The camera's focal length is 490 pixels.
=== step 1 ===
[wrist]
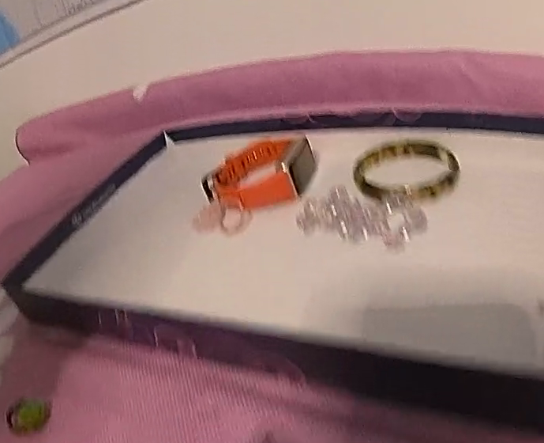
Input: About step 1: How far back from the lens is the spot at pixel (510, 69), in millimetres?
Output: The distance from the camera to the spot at pixel (510, 69) is 309 mm.
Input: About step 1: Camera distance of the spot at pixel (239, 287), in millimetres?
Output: In camera coordinates, the spot at pixel (239, 287) has a depth of 237 mm.
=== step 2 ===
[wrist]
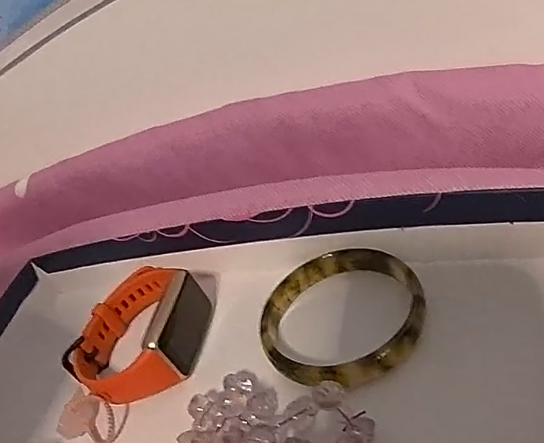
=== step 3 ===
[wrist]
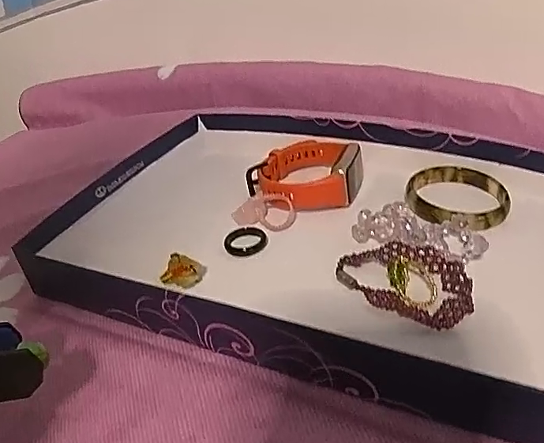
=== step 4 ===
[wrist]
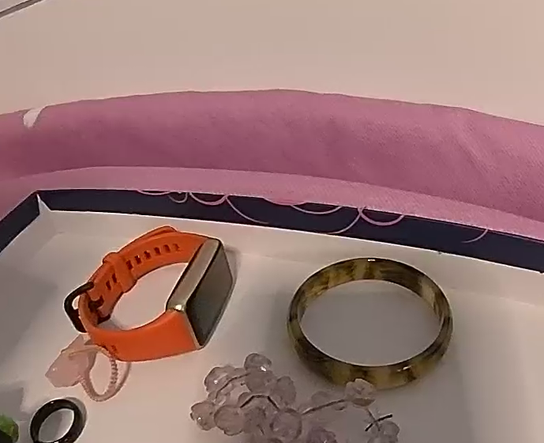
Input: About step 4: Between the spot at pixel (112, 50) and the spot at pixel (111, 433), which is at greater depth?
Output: Looking at the spot at pixel (112, 50) and the spot at pixel (111, 433), the one further back is the spot at pixel (112, 50).
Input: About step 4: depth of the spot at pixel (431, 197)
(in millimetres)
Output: The photo places the spot at pixel (431, 197) at a depth of 211 mm.
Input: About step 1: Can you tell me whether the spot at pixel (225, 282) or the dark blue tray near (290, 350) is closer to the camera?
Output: Of the spot at pixel (225, 282) and the dark blue tray near (290, 350), nearest the camera position is the dark blue tray near (290, 350).
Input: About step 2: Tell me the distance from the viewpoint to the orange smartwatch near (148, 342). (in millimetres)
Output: Along the camera's viewing axis, the orange smartwatch near (148, 342) is 171 mm out.
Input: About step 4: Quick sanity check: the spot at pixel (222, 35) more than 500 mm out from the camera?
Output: No
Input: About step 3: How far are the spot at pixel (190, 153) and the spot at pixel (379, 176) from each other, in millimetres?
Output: Measured in 3D, the distance from the spot at pixel (190, 153) to the spot at pixel (379, 176) is 143 mm.
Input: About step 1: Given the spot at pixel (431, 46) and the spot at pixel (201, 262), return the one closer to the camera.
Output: Of the spot at pixel (201, 262) and the spot at pixel (431, 46), the one nearer the lens is the spot at pixel (201, 262).
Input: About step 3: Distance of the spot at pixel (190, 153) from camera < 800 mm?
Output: Yes
